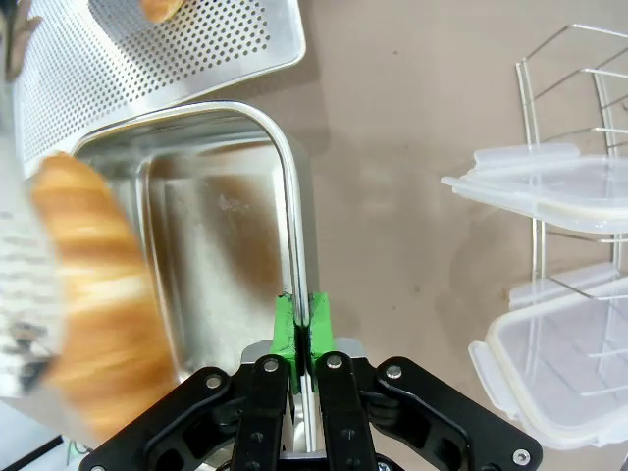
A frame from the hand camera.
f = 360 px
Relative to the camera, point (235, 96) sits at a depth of 317 mm.
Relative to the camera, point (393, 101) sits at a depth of 287 mm.
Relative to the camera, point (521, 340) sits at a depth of 282 mm.
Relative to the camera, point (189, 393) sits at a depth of 92 mm.
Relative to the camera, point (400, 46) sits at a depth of 278 mm.
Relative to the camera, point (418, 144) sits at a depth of 288 mm.
